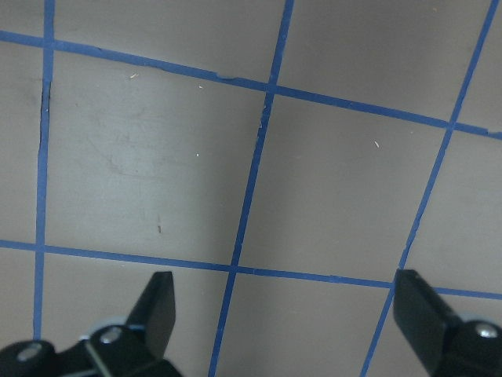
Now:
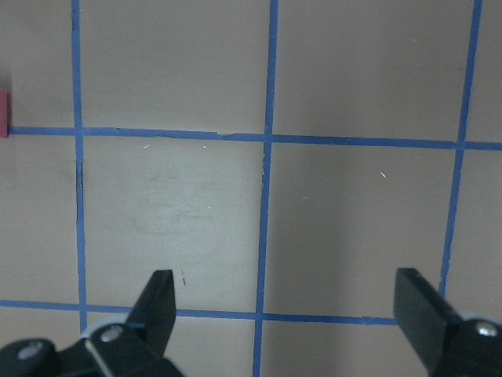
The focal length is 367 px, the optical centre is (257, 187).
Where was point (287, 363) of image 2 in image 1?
[253, 313]
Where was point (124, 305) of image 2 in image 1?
[90, 248]
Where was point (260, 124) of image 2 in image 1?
[265, 72]
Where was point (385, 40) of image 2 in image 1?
[408, 4]
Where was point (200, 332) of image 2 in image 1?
hidden
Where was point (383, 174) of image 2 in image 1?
[376, 143]
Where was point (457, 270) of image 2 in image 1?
[421, 240]
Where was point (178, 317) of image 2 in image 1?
[148, 265]
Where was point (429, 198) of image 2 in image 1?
[413, 172]
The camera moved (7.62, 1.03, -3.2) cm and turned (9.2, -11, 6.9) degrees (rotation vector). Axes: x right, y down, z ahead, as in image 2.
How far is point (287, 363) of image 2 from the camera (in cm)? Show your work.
In image 1: (253, 313)
Lens distortion: small
Without the rotation = (253, 313) rotated by (-9.2, 11, -6.9) degrees = (347, 382)
Disparity in x = 347 - 287 = 60 px
Pixels from centre = 347 - 257 = 90 px
Depth = (focal length · move right - pixels from centre · move ahead) / disparity = (367 · 7.62 - 90 · (-3.2)) / 60 = (2796.54 - (-288)) / 60 = 3084.54 / 60 = 51.4 cm
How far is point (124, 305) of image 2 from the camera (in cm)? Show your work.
In image 1: (90, 248)
Lens distortion: small
Without the rotation = (90, 248) rotated by (-9.2, 11, -6.9) degrees = (175, 320)
Disparity in x = 175 - 124 = 51 px
Pixels from centre = 175 - 257 = -82 px
Depth = (focal length · move right - pixels from centre · move ahead) / disparity = (367 · 7.62 - (-82) · (-3.2)) / 51 = (2796.54 - 262.4) / 51 = 2534.14 / 51 = 49.7 cm
